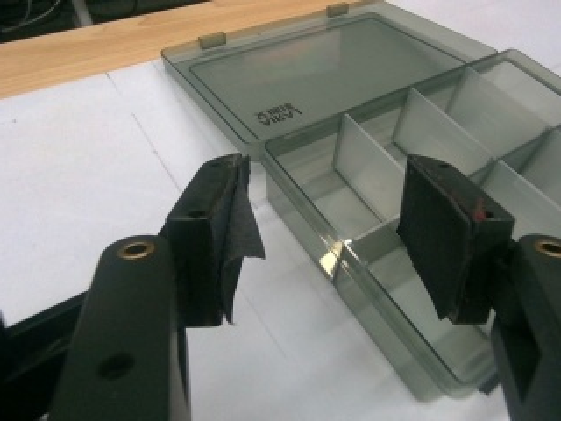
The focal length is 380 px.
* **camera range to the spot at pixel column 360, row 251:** 6 in
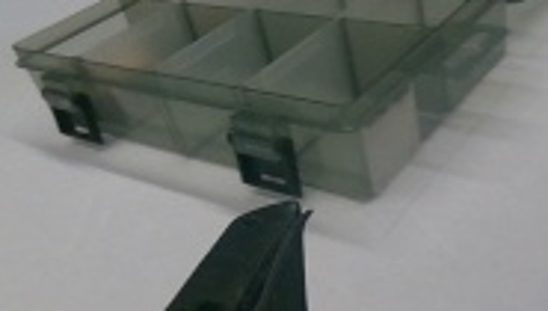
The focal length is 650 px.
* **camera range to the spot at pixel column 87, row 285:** 9 in
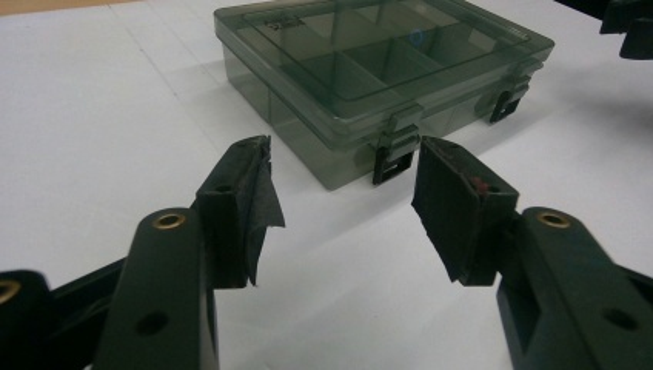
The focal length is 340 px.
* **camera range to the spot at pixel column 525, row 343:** 3 in
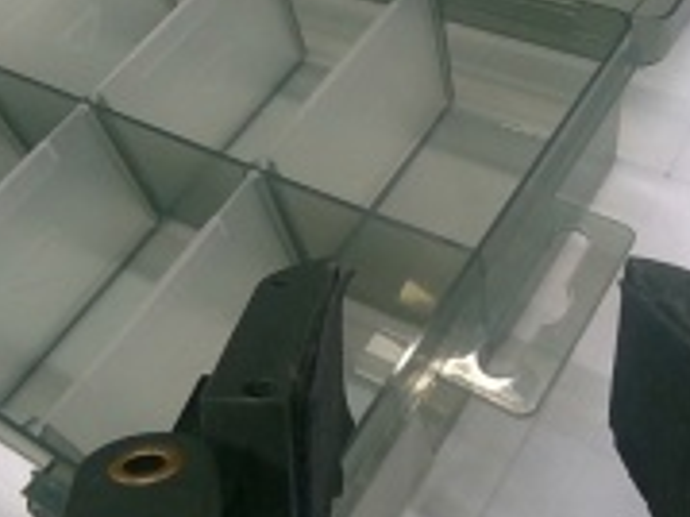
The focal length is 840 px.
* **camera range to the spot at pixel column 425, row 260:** 6 in
